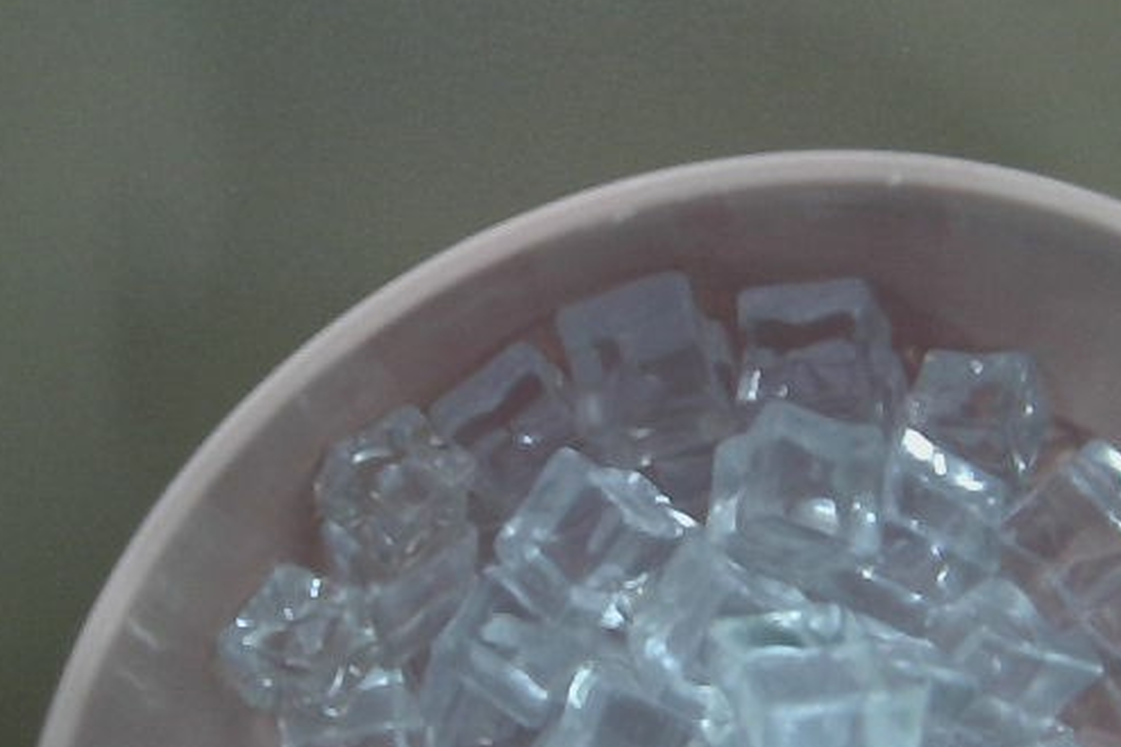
To grasp the ice near <298, 643>, what opening width is needed, in mm?
Answer: 23 millimeters
If I'm looking through this camera, how far away is the ice near <298, 643>, in mm?
Answer: 173 millimeters
